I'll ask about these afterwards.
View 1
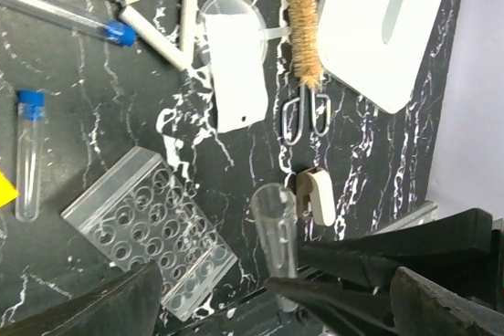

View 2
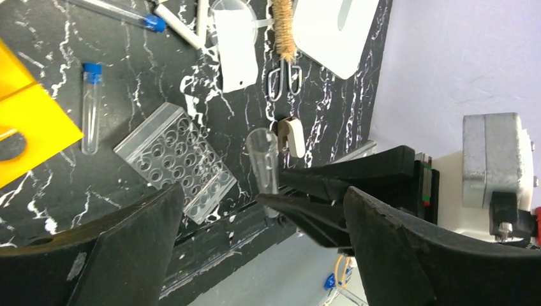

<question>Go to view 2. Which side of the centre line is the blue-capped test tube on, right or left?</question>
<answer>Left.</answer>
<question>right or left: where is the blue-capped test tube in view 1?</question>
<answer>Left.</answer>
